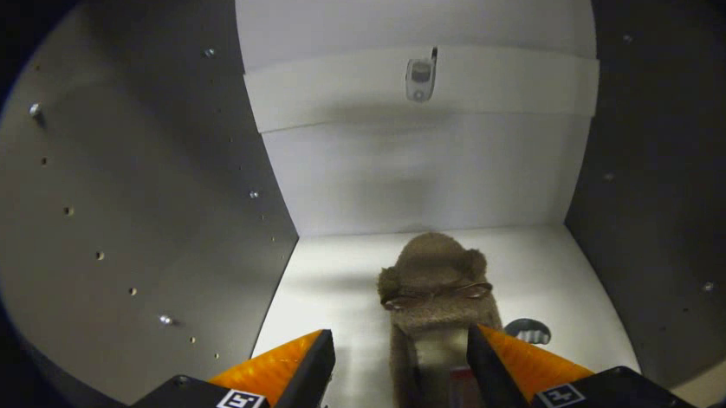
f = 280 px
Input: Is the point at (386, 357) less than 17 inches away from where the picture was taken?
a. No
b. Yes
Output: b
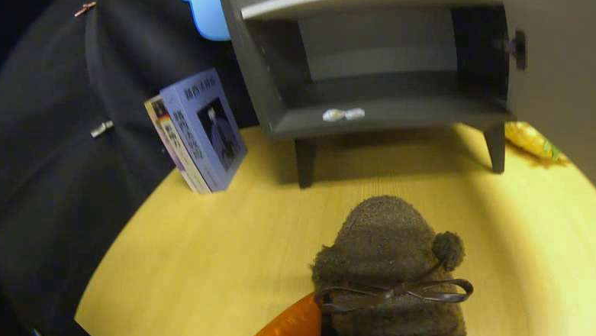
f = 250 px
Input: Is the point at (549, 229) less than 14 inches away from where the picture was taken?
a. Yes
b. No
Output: a
